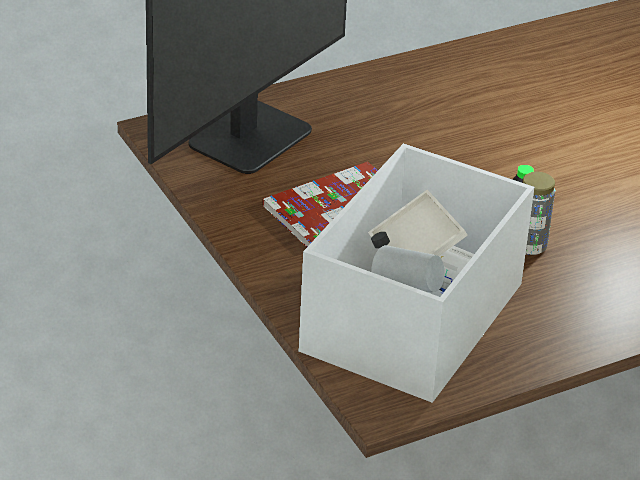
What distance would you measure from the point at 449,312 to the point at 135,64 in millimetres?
2545

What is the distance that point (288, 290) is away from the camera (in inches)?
136.23

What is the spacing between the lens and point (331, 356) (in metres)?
3.292

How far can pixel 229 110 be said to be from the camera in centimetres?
373.5

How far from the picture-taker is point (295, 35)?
382.5 centimetres

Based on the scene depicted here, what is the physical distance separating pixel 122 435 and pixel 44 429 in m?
0.176

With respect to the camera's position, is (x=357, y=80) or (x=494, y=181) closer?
(x=494, y=181)

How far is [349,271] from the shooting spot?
10.385 feet

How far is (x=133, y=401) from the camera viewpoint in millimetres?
4346

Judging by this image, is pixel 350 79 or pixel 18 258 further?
pixel 18 258

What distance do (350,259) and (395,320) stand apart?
243mm

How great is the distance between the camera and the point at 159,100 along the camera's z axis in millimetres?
3522

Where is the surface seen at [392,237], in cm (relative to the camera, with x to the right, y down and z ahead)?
(12.8, -0.4, 334.3)

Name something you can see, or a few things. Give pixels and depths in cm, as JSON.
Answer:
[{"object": "cup", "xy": [409, 268], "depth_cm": 314.8}, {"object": "tray", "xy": [422, 227], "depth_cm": 332.4}]

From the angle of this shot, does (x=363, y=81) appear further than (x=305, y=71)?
No

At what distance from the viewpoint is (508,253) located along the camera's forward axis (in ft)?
11.022

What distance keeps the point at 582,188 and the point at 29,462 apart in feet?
4.475

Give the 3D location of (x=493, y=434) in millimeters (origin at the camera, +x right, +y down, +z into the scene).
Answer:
(394, 441, 4309)
